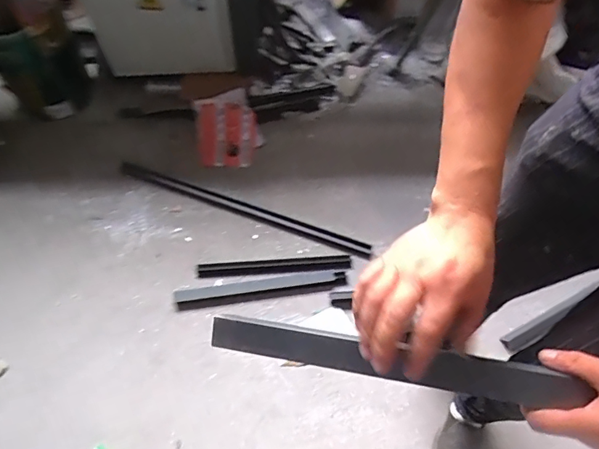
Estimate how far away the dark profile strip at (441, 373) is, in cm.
42.6
